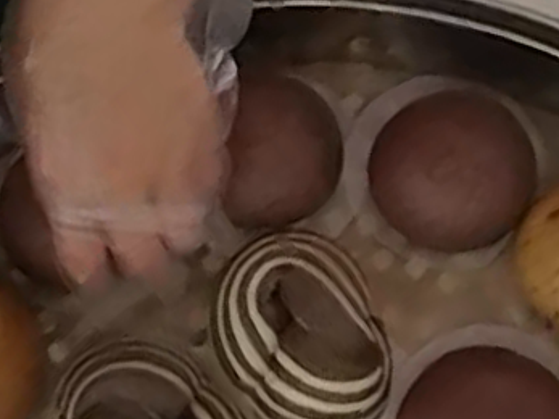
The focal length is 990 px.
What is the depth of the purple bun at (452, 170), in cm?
46.1
